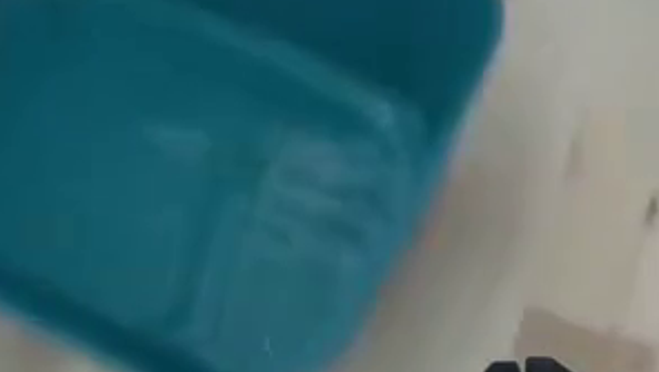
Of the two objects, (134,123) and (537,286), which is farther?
(134,123)

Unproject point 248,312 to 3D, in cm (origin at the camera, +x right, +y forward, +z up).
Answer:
(-2.6, 24.3, -4.2)

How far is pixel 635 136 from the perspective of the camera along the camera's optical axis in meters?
0.267

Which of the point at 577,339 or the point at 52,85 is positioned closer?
the point at 577,339

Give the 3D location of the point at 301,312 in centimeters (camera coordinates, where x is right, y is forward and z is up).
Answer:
(-0.9, 24.2, -4.2)

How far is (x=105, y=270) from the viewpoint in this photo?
25.5 cm

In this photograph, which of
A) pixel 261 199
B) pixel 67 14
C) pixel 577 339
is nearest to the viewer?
pixel 577 339

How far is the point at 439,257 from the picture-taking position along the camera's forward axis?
250 mm

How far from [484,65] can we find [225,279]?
11.2cm

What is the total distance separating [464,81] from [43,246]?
0.498 feet

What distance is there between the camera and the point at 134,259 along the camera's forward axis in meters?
0.256

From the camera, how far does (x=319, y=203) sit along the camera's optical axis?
258 mm

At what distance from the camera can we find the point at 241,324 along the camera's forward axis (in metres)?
0.242

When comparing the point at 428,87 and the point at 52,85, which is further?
the point at 52,85

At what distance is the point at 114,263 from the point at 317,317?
2.79 inches

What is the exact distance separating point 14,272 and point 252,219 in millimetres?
79

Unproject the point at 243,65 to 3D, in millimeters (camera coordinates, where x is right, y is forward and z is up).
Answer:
(-30, 280, 43)

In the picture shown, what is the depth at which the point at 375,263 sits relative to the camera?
9.70 inches

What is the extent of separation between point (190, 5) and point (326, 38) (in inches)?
2.18

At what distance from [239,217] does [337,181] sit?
0.118 feet

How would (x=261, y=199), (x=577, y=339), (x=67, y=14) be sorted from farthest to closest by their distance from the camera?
(x=67, y=14) > (x=261, y=199) > (x=577, y=339)

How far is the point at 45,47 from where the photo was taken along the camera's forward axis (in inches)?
11.51

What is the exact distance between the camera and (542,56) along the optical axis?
0.946 feet
